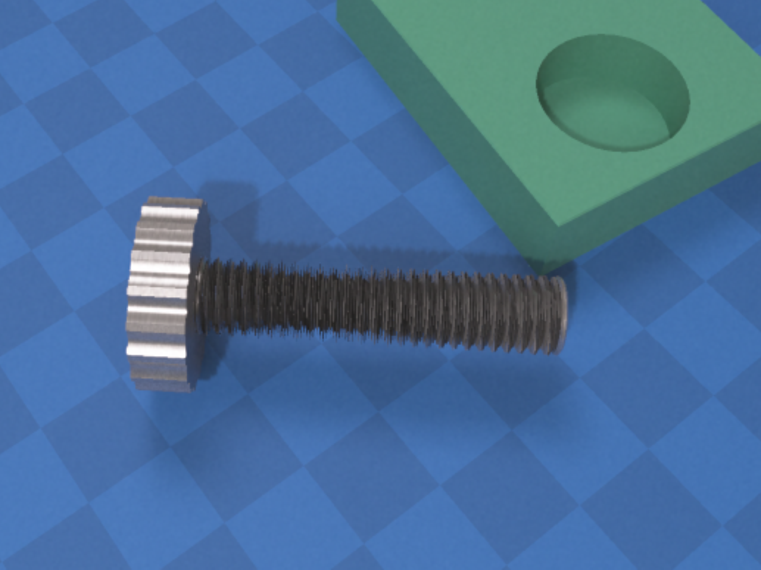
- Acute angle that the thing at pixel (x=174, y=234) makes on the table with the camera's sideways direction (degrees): 1
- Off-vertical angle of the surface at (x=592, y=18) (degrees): 90
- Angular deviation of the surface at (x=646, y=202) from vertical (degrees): 0
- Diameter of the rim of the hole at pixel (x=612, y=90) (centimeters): 4.2
